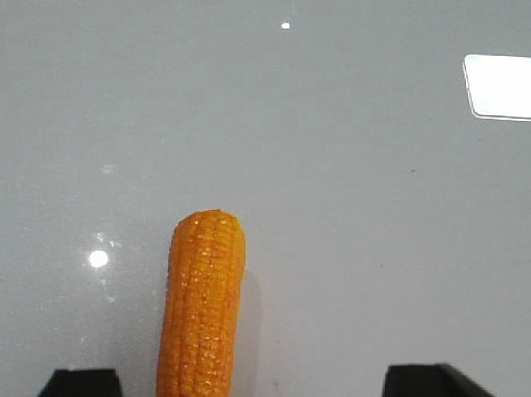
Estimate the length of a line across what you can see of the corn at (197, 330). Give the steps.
True size ≈ 3.8 cm
Endpoints: (163, 327), (234, 335)
Apparent size = √((234 − 163)² + (335 − 327)²) = 71 px
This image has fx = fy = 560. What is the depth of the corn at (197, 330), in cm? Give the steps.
Distance = focal length × true size ÷ apparent size = 560 × 3.8 ÷ 71 = 30.0 cm
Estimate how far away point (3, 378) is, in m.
0.319
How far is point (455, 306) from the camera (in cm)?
34.7
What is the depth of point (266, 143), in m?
0.412
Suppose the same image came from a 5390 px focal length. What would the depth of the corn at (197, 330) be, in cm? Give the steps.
Distance = focal length × true size ÷ apparent size = 5390 × 3.8 ÷ 71 = 288.5 cm
